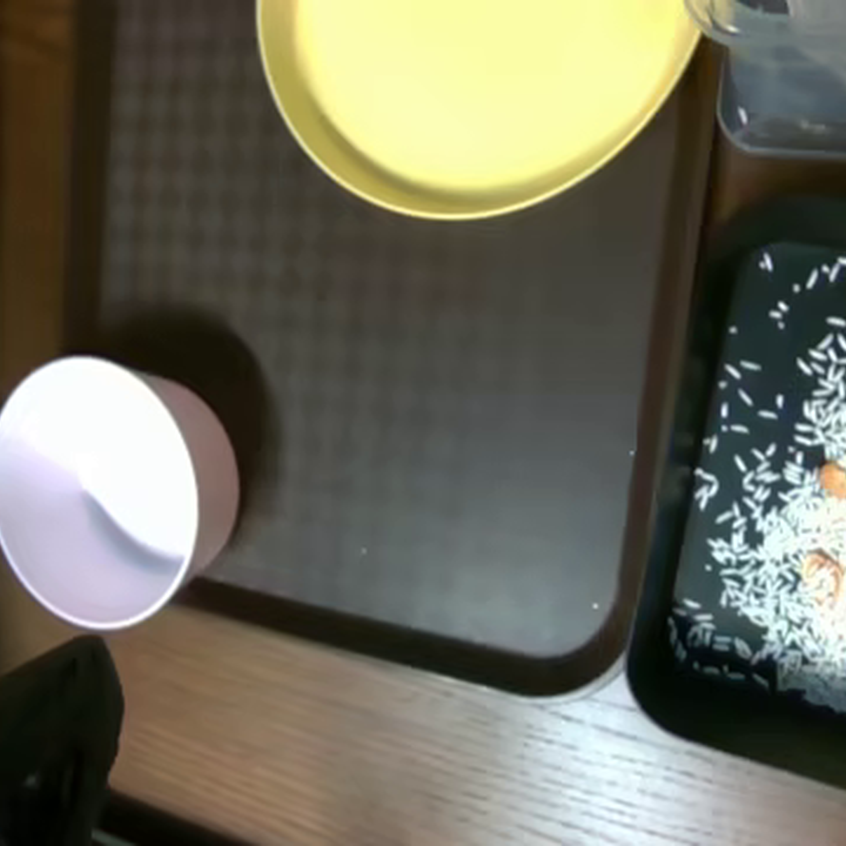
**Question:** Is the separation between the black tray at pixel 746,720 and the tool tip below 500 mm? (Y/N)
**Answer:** Y

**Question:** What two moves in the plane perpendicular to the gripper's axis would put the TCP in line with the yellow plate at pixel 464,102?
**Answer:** left: 0.3 in, up: 2.4 in

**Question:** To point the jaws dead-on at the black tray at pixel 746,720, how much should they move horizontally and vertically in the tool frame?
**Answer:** right: 3.9 in, down: 5.8 in

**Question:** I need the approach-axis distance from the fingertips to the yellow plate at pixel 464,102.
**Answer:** 10.3 in

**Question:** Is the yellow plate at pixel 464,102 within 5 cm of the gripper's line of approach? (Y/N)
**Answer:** N

